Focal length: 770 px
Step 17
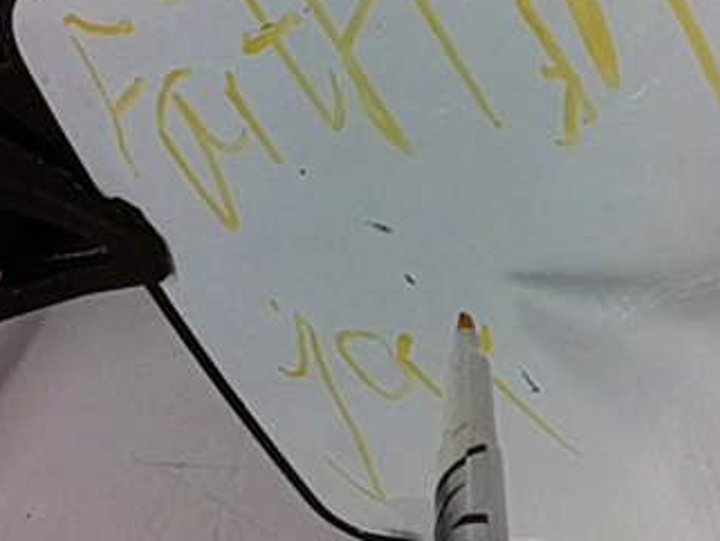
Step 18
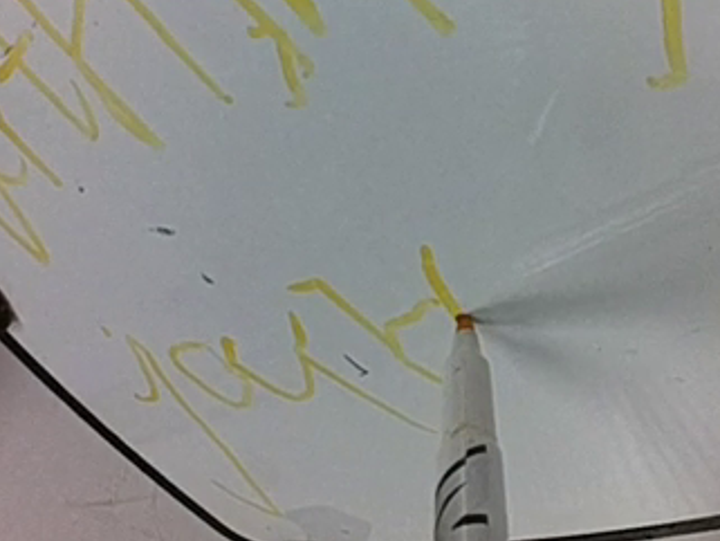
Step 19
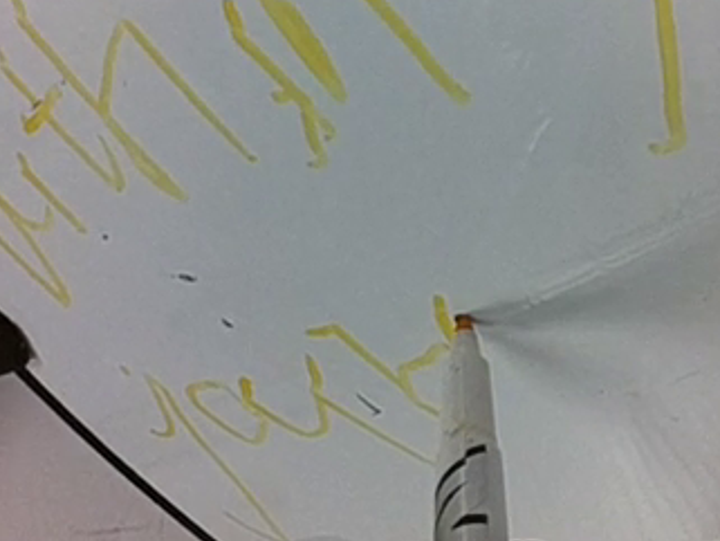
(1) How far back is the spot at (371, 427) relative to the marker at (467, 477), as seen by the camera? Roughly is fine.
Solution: 7 cm
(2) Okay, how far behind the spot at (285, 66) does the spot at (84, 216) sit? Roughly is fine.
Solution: 4 cm
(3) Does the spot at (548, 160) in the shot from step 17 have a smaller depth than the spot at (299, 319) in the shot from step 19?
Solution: Yes
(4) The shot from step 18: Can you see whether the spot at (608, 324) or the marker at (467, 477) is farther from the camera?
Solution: The spot at (608, 324)
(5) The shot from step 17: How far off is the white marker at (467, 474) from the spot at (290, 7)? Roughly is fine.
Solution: 9 cm
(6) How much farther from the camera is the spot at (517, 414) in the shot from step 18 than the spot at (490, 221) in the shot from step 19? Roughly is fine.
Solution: 3 cm
